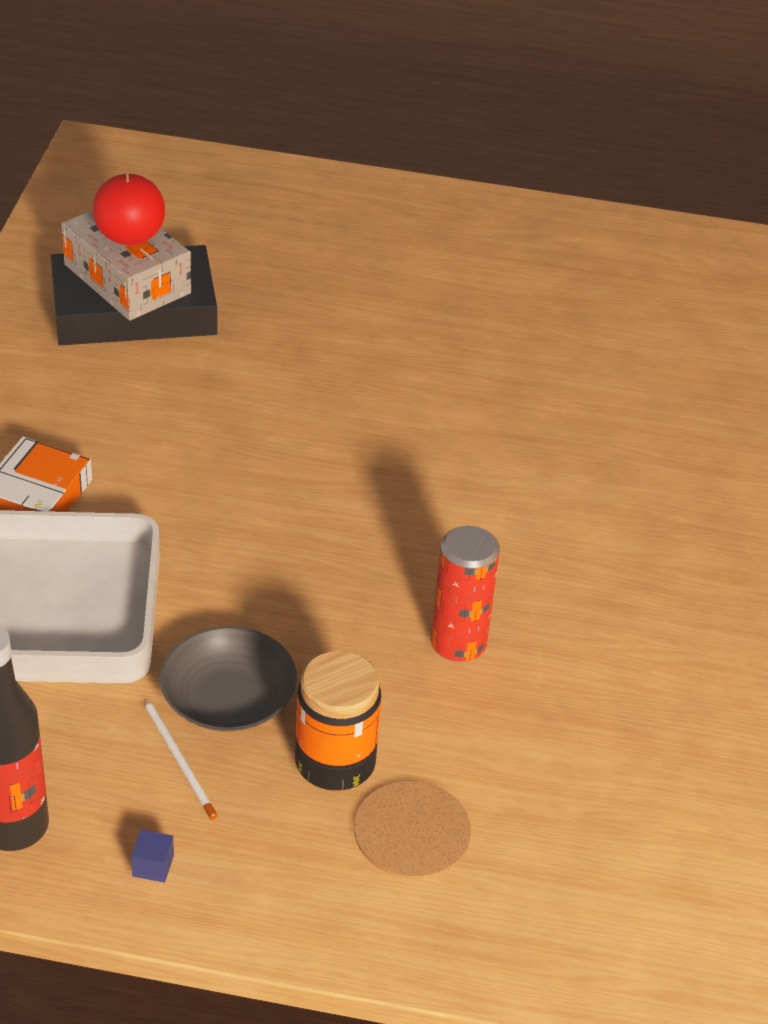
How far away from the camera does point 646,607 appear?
1856mm

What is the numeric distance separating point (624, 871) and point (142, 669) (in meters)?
0.469

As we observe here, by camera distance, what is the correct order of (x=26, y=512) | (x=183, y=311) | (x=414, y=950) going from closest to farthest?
(x=414, y=950)
(x=26, y=512)
(x=183, y=311)

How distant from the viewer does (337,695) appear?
1607 millimetres

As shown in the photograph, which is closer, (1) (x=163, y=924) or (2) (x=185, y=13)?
(1) (x=163, y=924)

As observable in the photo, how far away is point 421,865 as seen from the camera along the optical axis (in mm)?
1620

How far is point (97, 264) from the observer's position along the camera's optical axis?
2.062 m

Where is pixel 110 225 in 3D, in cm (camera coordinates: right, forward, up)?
(-28.8, 202.3, 30.1)

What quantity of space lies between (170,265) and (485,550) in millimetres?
555

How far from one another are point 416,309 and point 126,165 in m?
0.436

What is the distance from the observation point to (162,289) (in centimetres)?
206.8

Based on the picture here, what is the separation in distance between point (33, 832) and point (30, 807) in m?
0.034

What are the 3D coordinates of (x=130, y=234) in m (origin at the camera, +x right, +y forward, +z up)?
(-0.267, 2.027, 0.293)

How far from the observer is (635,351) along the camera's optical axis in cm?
213.8

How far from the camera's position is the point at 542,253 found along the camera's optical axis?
2260mm

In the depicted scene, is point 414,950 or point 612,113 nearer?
point 414,950

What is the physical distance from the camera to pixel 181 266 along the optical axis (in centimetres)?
206.7
